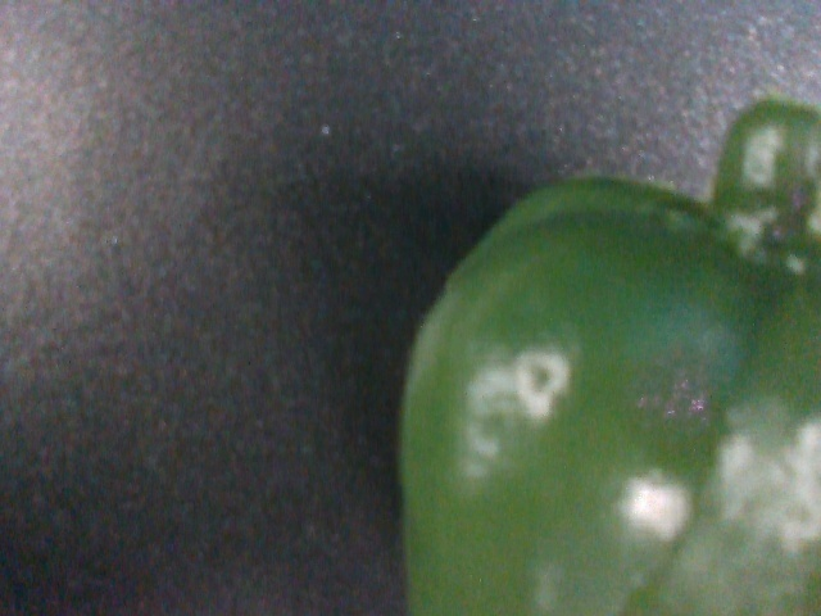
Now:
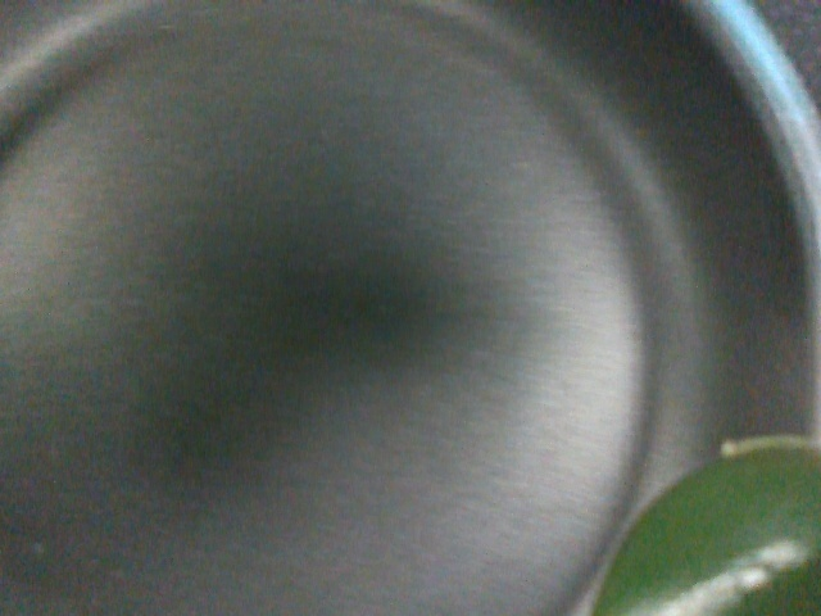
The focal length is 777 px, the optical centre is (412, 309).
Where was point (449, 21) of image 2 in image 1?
out of view
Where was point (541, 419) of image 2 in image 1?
out of view
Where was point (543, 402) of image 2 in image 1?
out of view
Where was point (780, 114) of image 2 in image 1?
out of view
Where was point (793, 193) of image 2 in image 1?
out of view
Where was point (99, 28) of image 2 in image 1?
out of view
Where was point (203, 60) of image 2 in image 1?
out of view
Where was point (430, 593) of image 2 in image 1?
out of view
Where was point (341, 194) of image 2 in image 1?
out of view
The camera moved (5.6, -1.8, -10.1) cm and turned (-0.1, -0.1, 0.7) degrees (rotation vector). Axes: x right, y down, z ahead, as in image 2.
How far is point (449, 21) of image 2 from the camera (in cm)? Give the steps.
Same point in image 1: out of view, so can't triangulate
Depth ~ 18.4 cm
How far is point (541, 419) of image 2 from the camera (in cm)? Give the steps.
Same point in image 1: out of view, so can't triangulate
Depth ~ 18.6 cm
